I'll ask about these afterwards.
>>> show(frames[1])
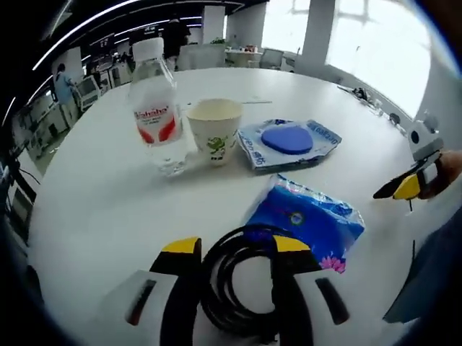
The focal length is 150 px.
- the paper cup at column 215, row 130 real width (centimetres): 5.8
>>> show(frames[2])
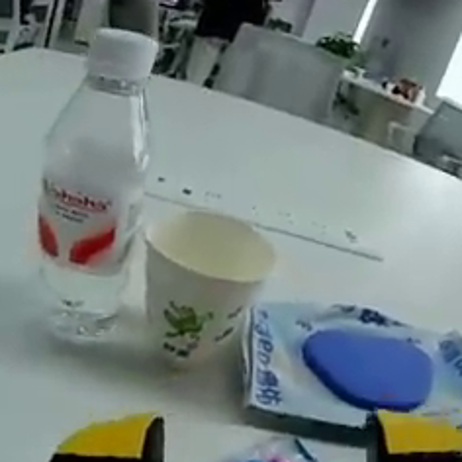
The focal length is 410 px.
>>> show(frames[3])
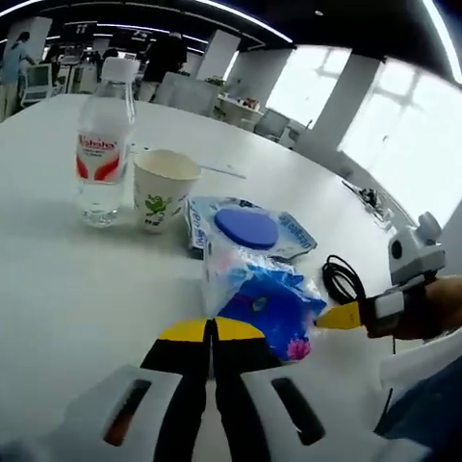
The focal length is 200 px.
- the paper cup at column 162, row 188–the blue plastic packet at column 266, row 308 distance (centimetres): 14.4
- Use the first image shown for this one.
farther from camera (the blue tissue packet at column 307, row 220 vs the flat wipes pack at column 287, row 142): flat wipes pack
